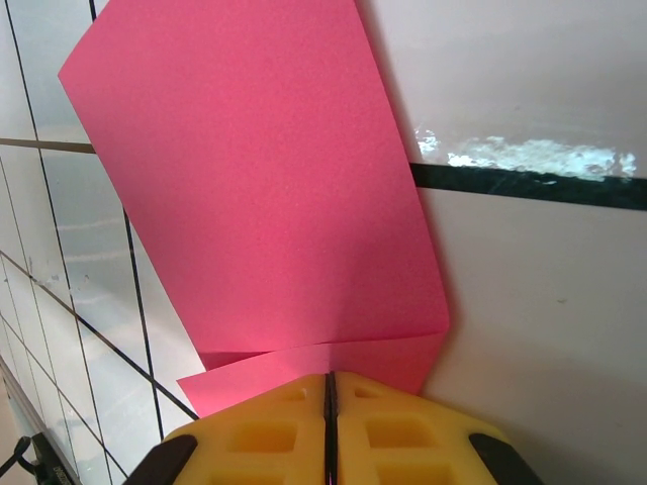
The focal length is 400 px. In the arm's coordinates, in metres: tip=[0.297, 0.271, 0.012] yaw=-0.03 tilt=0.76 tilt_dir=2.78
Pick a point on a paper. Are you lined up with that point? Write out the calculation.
Paper: at (237, 118)
Going straight down, the gripper lands at: (338, 389)
Gap right in the image ≈ -0.025 m
Gap up in the image ≈ 0.063 m
Image right, in the arm's axes = (cos(yaw), sin(yaw)) = (cos(-0.03), sin(-0.03)) = (1.000, -0.030)
Image up, in the arm's axes = (-sin(yaw), cos(yaw)) = (0.030, 1.000)
Move = gap right × image right + gap up × image up = -0.025 × (1.000, -0.030) + 0.063 × (0.030, 1.000) = (-0.023, 0.064) m
New position = tip + move = (0.297, 0.271) + (-0.023, 0.064) = (0.274, 0.335) m
Length of the move = √((-0.023)² + 0.064²) = 0.068 m
Lined up (within 0.02 m)? 0.068 ≥ 0.02, so no
